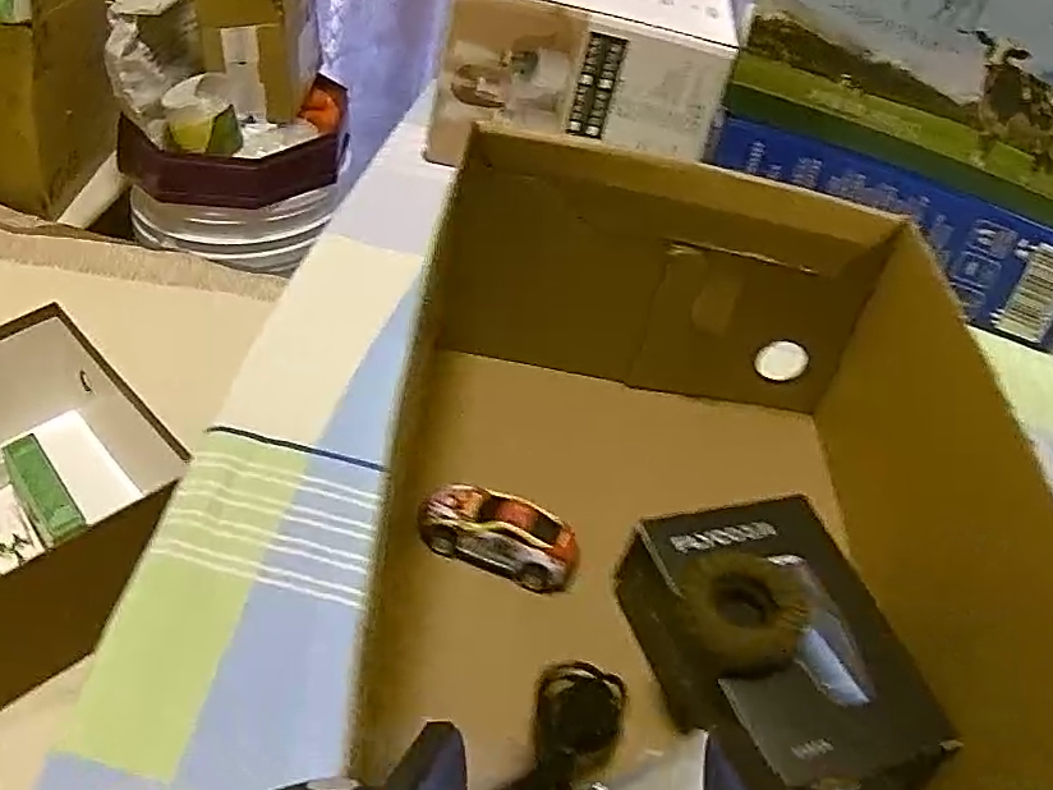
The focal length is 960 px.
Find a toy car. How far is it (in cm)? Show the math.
Position in the image: (491, 529)
Edges: (425, 503), (577, 565)
Size in the image = √((577 − 425)² + (565 − 503)²) = 164 px
Real size ≈ 6.6 cm
Distance = focal length × real size / size in the image = 960 × 6.6 / 164 = 38.6 cm
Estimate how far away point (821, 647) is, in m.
0.337
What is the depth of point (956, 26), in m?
0.495
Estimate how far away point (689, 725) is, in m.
0.343
